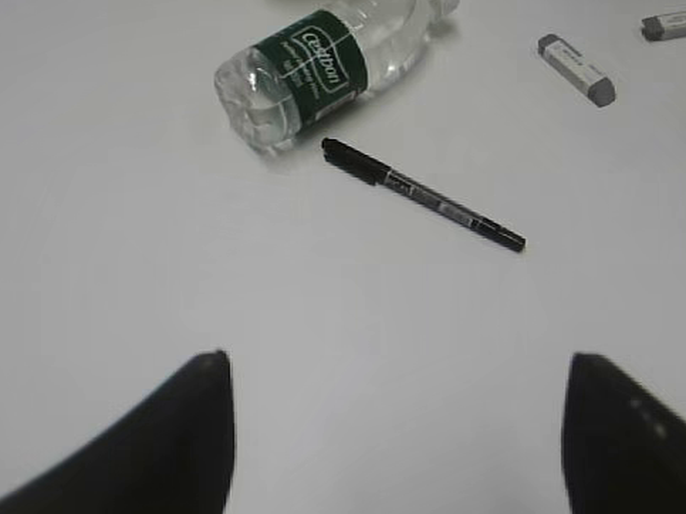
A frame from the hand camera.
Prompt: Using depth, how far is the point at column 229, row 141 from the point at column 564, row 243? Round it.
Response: 22 cm.

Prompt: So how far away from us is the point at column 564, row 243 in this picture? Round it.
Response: 40 cm.

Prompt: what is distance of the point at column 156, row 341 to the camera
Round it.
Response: 38 cm.

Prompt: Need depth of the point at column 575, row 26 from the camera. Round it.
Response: 49 cm.

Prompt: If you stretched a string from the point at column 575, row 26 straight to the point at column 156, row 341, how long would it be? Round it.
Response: 36 cm.

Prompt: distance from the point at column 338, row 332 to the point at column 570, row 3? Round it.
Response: 31 cm.

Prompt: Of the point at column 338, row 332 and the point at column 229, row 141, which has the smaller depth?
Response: The point at column 338, row 332.

